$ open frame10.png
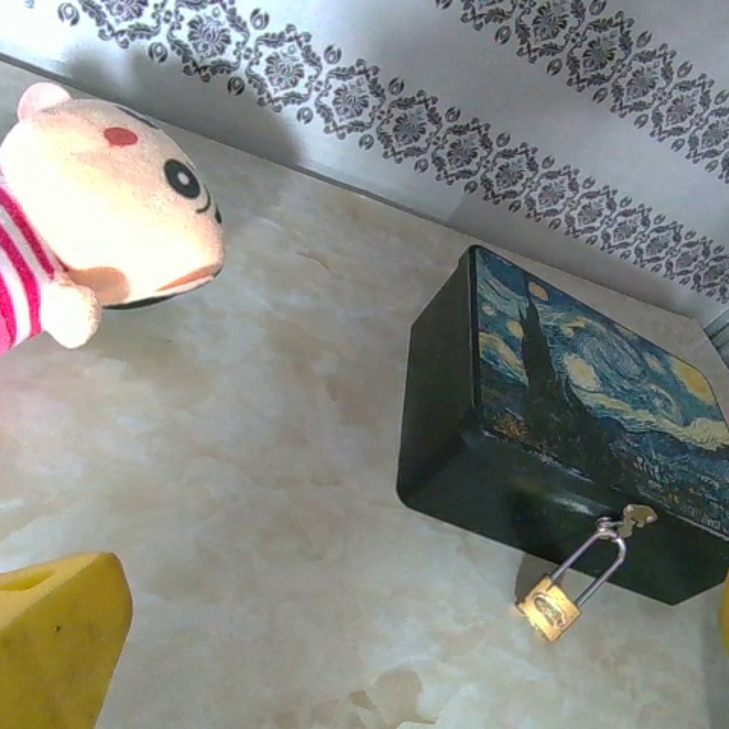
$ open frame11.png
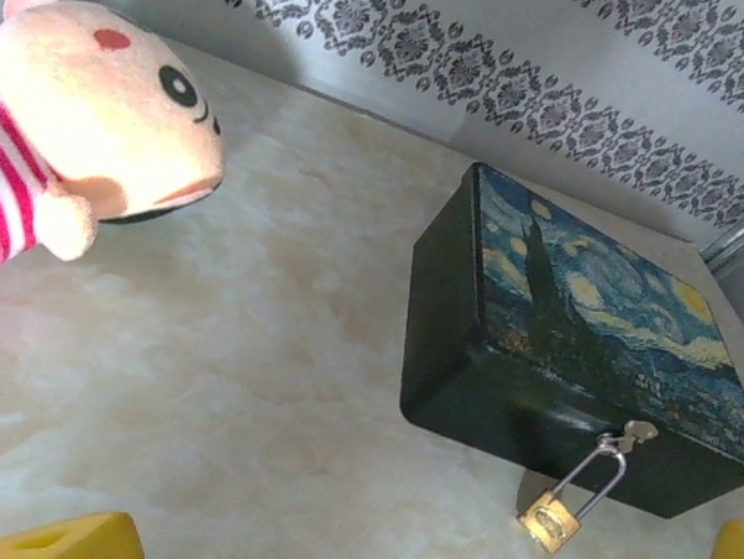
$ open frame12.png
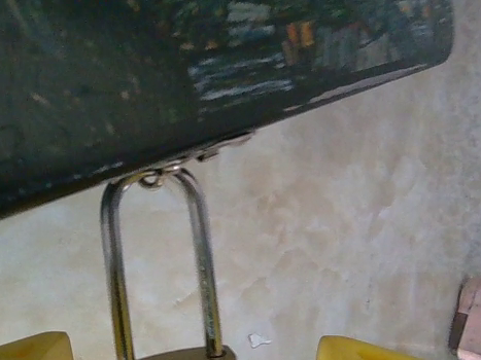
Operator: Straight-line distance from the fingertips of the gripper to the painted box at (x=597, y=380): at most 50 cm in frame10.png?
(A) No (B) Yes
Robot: (B)
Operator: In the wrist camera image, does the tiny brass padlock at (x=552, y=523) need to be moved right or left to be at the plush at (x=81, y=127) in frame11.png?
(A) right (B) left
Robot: (B)
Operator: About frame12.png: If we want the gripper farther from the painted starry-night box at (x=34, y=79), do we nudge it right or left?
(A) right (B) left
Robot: (A)
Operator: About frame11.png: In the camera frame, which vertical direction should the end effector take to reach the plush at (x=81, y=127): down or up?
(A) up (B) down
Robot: (A)
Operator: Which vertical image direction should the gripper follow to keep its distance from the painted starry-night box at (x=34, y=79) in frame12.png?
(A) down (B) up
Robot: (A)
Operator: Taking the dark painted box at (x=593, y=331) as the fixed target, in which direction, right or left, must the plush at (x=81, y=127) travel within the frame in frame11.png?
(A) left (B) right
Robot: (B)
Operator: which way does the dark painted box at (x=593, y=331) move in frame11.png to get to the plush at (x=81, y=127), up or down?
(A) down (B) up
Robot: (B)
